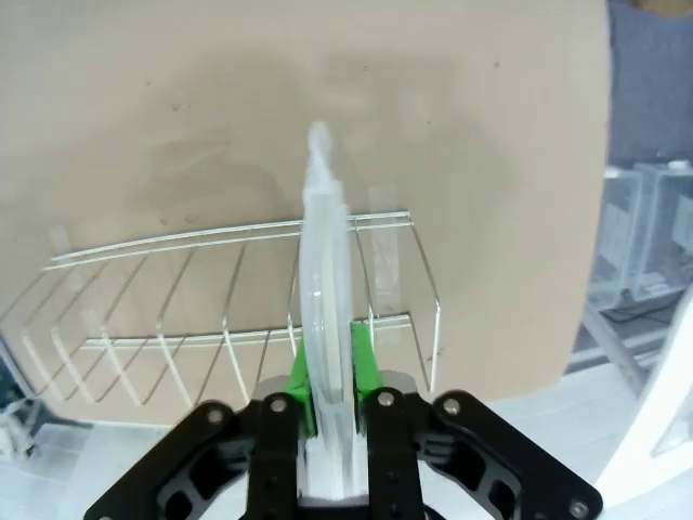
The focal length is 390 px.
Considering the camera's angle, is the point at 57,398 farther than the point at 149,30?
Yes

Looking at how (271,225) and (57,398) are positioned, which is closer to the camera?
(271,225)

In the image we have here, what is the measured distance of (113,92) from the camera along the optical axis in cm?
21.7

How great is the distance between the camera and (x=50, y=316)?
301mm

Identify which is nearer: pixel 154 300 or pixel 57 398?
pixel 154 300

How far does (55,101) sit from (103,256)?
0.425 ft

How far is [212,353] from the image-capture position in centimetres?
31.7

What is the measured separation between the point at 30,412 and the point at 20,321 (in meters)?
1.49

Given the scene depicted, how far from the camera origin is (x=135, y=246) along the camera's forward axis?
10.68 inches

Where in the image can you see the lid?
(326, 272)

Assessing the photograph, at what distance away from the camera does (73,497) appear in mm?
1119

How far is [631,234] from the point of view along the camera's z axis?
3.725 feet

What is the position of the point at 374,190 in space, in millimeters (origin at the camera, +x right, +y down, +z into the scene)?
(19, -52, 260)

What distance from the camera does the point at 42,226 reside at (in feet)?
0.85

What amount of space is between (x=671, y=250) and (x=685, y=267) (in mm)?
154

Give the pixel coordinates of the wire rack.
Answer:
[218, 304]

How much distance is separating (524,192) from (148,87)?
27.1 cm

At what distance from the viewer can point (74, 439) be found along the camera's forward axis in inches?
58.64

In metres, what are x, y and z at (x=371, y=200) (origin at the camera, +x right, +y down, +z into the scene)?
(0.017, -0.045, 0.264)
